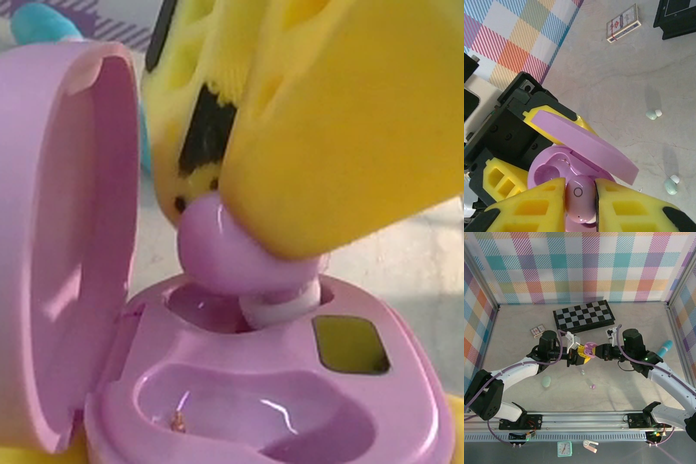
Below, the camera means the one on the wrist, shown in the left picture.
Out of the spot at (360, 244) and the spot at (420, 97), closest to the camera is the spot at (420, 97).
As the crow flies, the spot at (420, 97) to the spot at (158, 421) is 4.5 centimeters.
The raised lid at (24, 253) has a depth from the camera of 5.5 centimeters.
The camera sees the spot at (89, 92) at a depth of 9.1 centimeters.
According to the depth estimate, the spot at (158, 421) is 7.2 centimeters from the camera.
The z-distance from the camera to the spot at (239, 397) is 7.6 centimeters.
